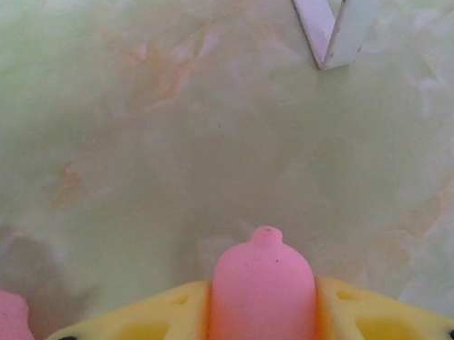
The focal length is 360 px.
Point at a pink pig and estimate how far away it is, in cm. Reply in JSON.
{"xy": [263, 327], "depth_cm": 7.7}
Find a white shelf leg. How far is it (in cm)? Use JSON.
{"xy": [335, 40], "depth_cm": 10.8}
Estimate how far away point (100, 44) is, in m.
0.132
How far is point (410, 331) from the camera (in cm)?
6.8
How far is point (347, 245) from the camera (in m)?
0.111
